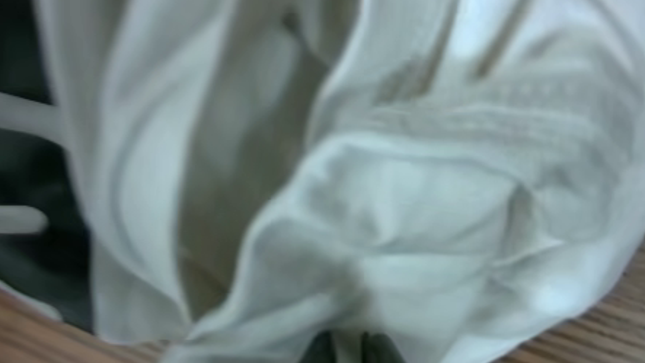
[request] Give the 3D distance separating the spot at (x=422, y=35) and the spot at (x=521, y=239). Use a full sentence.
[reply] The real-world distance between the spot at (x=422, y=35) and the spot at (x=521, y=239) is approximately 4.2 centimetres.
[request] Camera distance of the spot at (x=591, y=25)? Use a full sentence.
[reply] The spot at (x=591, y=25) sits 7.6 centimetres from the camera.
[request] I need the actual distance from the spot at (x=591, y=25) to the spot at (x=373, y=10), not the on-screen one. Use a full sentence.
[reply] From the spot at (x=591, y=25) to the spot at (x=373, y=10) it is 3.8 centimetres.
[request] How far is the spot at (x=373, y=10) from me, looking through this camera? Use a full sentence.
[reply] From the viewpoint of this photo, the spot at (x=373, y=10) is 8.5 centimetres away.
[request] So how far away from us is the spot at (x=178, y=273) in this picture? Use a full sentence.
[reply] The z-distance from the camera to the spot at (x=178, y=273) is 9.7 centimetres.
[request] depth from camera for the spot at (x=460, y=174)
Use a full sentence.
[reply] From the viewpoint of this photo, the spot at (x=460, y=174) is 8.3 centimetres away.
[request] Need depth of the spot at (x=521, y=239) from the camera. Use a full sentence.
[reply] The camera sees the spot at (x=521, y=239) at a depth of 8.5 centimetres.
